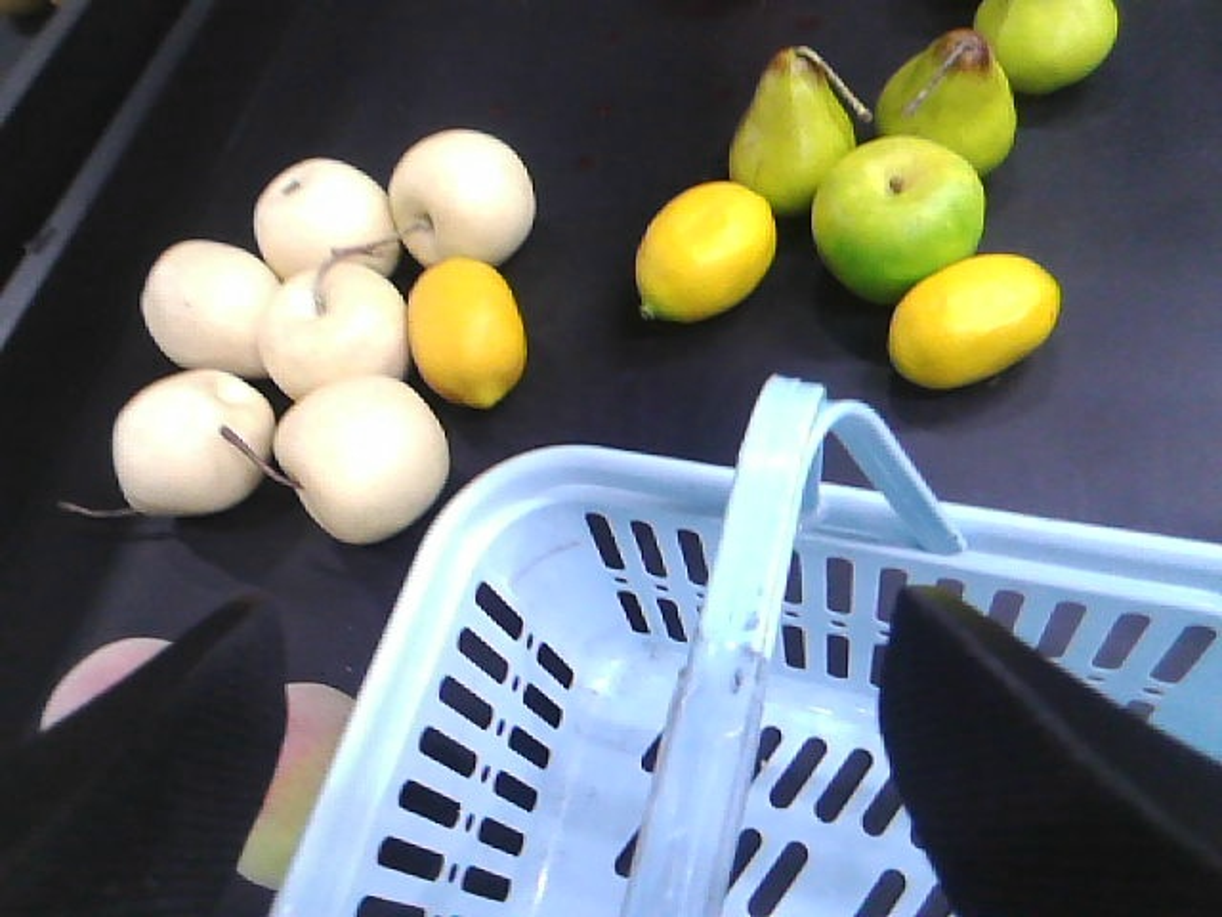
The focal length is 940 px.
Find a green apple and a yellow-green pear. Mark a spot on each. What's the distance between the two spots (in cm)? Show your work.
Green apple: at (898, 211), depth ≈ 45.4 cm
Yellow-green pear: at (948, 96), depth ≈ 48.3 cm
Difference across the image ≈ 7.3 cm
Depth difference = 48.3 - 45.4 = 2.9 cm
Total distance = √(difference across the image² + depth difference²) = √(7.3² + 2.9²) = 7.9 cm
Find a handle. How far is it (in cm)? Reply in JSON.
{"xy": [707, 755], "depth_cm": 16.5}
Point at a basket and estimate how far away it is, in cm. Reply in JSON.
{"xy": [600, 597], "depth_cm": 38.7}
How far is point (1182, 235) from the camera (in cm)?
48.8
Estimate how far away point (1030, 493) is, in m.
0.433
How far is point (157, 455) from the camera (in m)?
0.478
